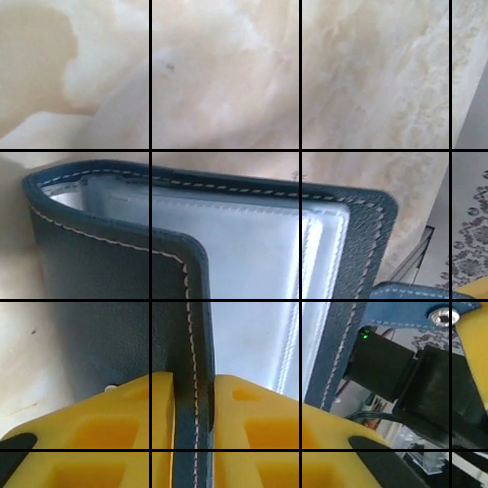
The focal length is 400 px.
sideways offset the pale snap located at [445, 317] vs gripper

right 9.4cm

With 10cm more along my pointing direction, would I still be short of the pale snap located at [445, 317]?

no

